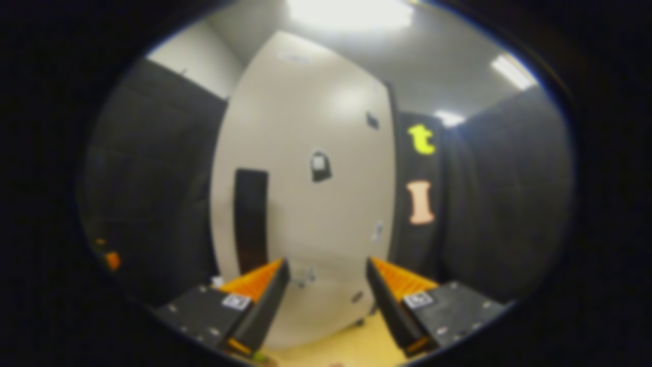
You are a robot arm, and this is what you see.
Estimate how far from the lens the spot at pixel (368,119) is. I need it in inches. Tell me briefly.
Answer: About 10.7 inches.
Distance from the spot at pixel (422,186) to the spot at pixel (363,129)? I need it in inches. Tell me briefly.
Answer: Just about 29.5 inches.
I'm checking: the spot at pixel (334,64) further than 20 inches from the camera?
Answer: no
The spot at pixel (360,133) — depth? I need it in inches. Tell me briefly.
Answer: Roughly 10.0 inches from the viewpoint.
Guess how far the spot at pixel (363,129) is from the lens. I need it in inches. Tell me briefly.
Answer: I'd say 10.3 inches.
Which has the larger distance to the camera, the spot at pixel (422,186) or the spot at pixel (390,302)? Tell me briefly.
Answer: Looks like the spot at pixel (422,186).
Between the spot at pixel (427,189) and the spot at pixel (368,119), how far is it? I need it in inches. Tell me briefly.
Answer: approx 29.9 inches
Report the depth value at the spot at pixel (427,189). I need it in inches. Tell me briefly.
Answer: Its depth is about 31.9 inches.
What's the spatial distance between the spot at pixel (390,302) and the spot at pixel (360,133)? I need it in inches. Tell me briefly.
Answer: roughly 10.3 inches
